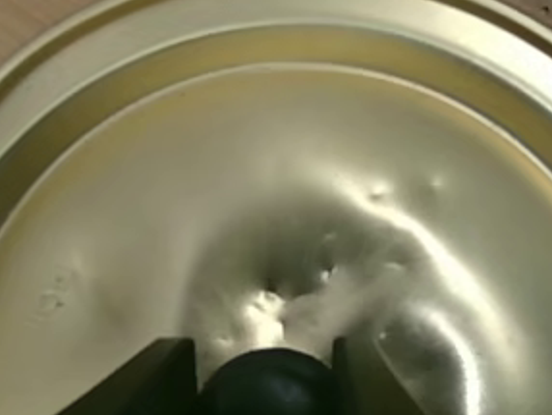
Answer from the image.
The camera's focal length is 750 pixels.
So is the surface at 53,145 further from the camera than 30cm, would you say? (yes/no) no
How far is the surface at 147,56 away from the surface at 45,294? 5.2cm
depth of the surface at 37,99 14.9cm
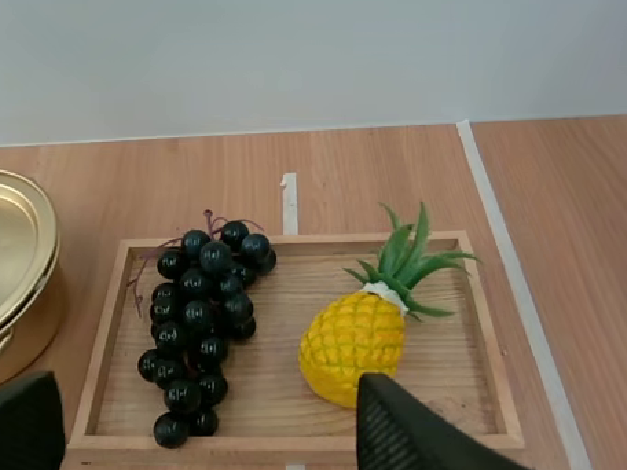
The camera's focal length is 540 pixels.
So is the surface at 545,337 further from the camera than 75cm, would you say? (yes/no) no
How far is the surface at 40,168 away from the surface at 310,393? 34.0cm
depth of the surface at 40,168 48.7cm
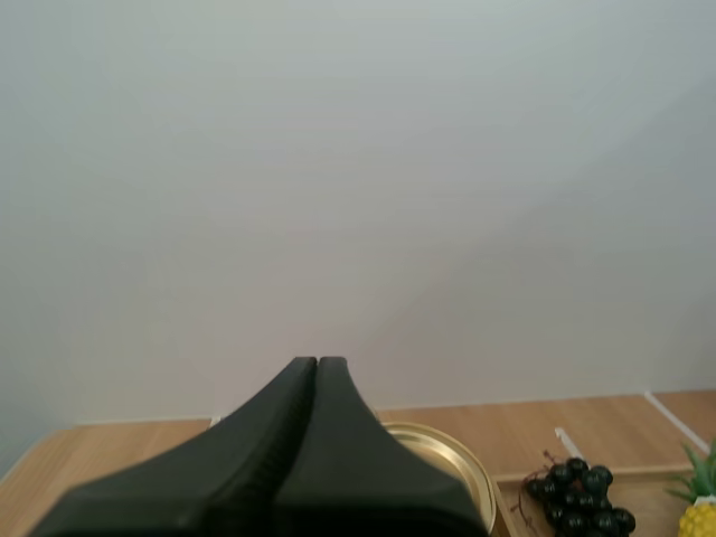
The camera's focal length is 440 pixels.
So is the surface at 454,282 further from the camera than 20cm, would you say? (yes/no) yes
How far is the surface at 587,264 away from the surface at 565,458? 23.2cm
depth of the surface at 649,201 51.0cm
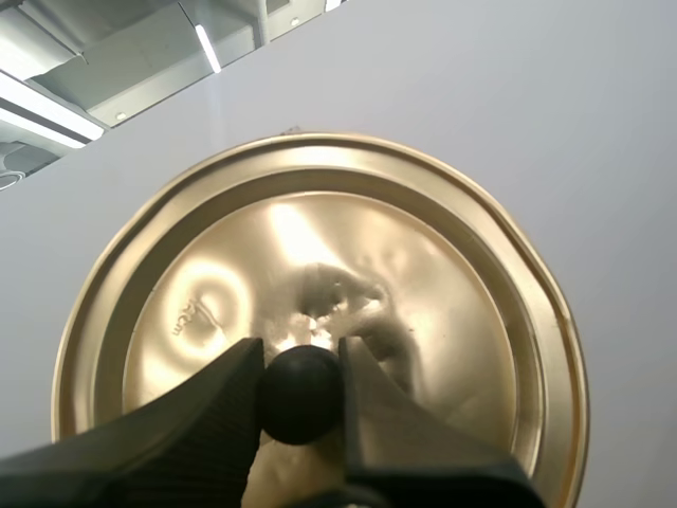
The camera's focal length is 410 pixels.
So is the surface at 174,106 further from the camera than 20cm, would you say? (yes/no) yes
How far is the surface at 113,175 away from the surface at 41,282? 10.2cm
depth of the surface at 113,175 33.7cm
